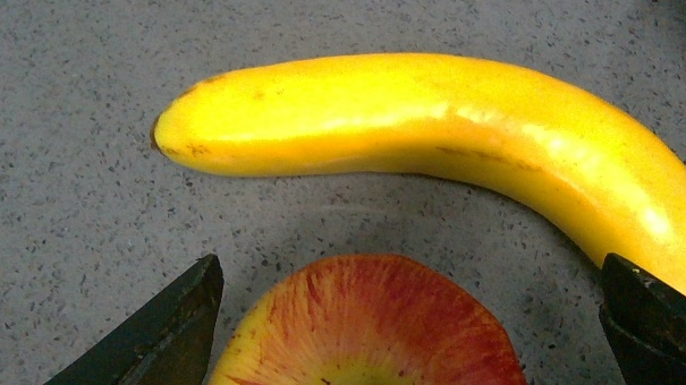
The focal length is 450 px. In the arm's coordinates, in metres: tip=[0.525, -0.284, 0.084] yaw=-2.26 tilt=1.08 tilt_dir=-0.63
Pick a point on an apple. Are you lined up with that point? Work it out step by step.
Apple: at (374, 354)
Where the gripper would land if it went straight down: (401, 262)
Error right in the image ≈ -0.006 m
Error up in the image ≈ -0.021 m
Image right, in the arm's axes = (cos(yaw), sin(yaw)) = (cos(-2.26), sin(-2.26)) = (-0.636, -0.772)
Image up, in the arm's axes = (-sin(yaw), cos(yaw)) = (0.772, -0.636)
Move = error right * image right + error up * image up = -0.006 * (-0.636, -0.772) + (-0.021) * (0.772, -0.636) = (-0.012, 0.018) m
Target = tip + move = (0.525, -0.284) + (-0.012, 0.018) = (0.513, -0.266) m
Distance to move = sqrt((-0.012)^2 + 0.018^2) = 0.022 m
Lined up (within 0.02 m)? 0.022 >= 0.02, so no
